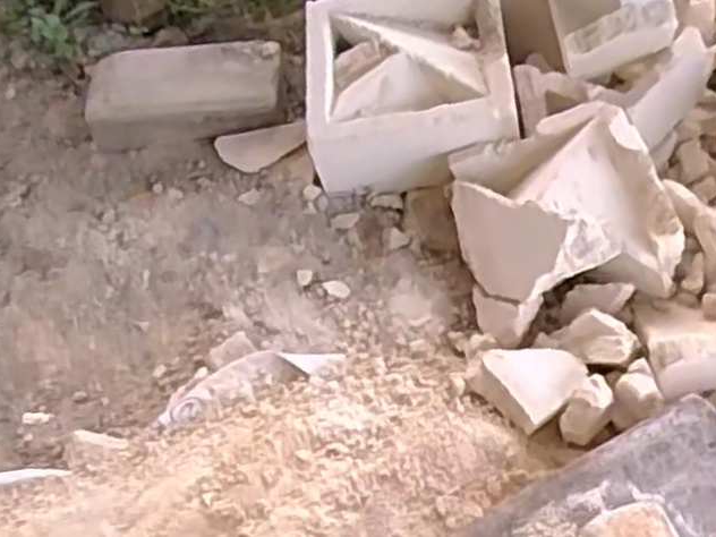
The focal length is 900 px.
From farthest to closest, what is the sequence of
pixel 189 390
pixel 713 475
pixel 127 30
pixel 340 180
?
pixel 127 30 > pixel 340 180 > pixel 189 390 > pixel 713 475

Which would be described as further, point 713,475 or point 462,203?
point 462,203

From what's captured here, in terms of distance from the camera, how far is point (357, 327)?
802 mm

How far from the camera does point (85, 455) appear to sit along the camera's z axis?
74.5 cm

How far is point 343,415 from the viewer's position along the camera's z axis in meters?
0.709

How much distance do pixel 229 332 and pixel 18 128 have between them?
0.408m

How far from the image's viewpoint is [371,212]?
2.955ft

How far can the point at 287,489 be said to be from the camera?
658 millimetres

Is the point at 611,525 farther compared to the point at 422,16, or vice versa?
the point at 422,16

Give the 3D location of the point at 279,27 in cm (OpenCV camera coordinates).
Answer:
(-9.2, -28.3, 105.3)

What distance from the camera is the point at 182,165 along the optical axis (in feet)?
3.136

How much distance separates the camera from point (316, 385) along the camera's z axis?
74.3cm

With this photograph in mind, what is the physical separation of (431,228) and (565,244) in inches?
6.41

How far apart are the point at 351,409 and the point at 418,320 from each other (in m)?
0.127

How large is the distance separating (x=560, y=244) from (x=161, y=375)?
36.8 cm

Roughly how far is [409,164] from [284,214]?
0.447 feet

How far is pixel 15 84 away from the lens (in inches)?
41.78

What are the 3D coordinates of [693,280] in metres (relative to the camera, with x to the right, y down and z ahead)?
(0.297, 0.011, 0.799)

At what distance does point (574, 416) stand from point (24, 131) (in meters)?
0.684

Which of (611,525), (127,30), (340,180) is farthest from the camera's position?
(127,30)

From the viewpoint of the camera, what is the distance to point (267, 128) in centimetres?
93.7

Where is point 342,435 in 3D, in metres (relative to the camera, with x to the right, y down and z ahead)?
(-0.012, 0.129, 0.695)

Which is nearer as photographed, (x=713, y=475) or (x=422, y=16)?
(x=713, y=475)
